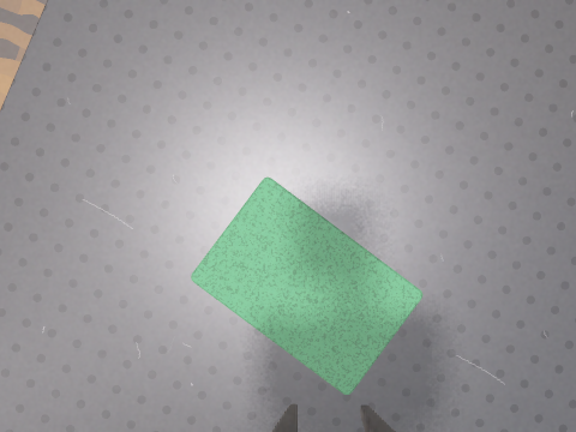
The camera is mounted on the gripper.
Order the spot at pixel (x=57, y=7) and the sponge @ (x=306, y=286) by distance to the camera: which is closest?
The sponge @ (x=306, y=286)

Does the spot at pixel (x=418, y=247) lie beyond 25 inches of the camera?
No

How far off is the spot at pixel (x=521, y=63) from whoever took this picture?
10.5 inches

